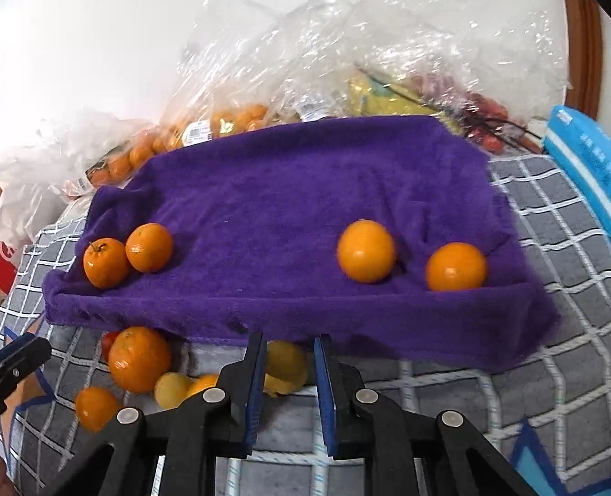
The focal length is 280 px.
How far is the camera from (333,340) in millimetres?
132

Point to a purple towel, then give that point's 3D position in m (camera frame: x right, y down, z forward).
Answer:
(285, 197), at (-0.017, -0.043, 0.236)

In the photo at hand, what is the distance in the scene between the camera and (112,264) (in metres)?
0.186

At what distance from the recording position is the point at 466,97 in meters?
0.241

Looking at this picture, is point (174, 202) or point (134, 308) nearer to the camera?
point (134, 308)

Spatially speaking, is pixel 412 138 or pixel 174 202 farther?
pixel 174 202

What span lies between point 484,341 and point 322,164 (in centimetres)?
20.5

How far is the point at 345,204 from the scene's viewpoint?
214 millimetres

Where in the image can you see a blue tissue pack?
[596,173]

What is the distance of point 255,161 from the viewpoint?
280 millimetres

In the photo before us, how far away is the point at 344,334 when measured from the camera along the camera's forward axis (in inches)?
5.06

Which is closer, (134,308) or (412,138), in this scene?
(134,308)

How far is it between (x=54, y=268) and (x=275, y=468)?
0.351 m

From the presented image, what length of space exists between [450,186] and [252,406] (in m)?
0.181

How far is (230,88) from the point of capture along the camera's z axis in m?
0.325

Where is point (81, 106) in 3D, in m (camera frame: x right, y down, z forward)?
(-0.427, -0.291, 0.368)

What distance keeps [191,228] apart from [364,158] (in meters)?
0.169

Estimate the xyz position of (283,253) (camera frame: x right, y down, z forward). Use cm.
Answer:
(-1.5, 0.4, 19.1)

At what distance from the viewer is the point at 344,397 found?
7.6cm
